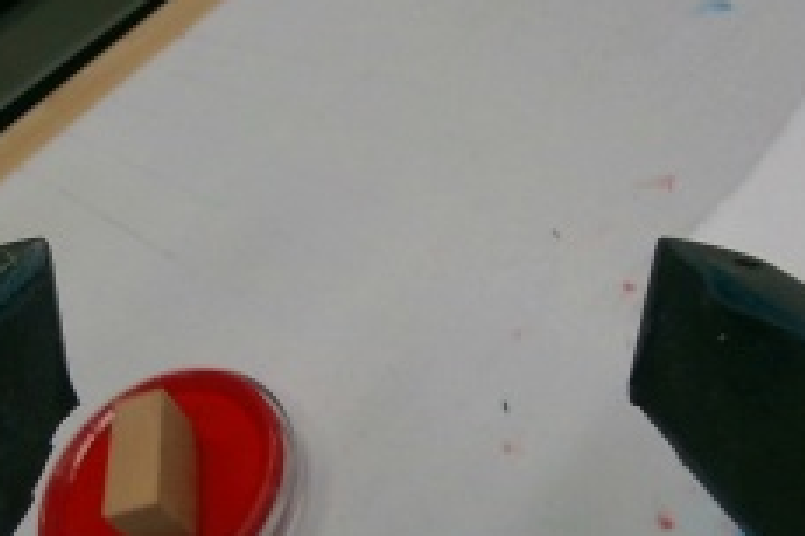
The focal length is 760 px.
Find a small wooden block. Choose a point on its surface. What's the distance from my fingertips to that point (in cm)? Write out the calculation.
Where the fingertips would meet: at (345, 300), depth ≈ 10.8 cm
Small wooden block: at (148, 509), depth ≈ 18.1 cm
Ahead = object depth - fingertip depth = 18.1 - 10.8 = 7.3 cm
Right of the fingertips ≈ -4.4 cm
Down from the fingertips ≈ 4.7 cm
Total distance = sqrt(ahead^2 + right^2 + down^2) = sqrt(7.3^2 + (-4.4)^2 + 4.7^2) = 9.7 cm
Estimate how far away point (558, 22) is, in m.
0.31
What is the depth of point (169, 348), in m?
0.27
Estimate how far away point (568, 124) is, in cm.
26.8
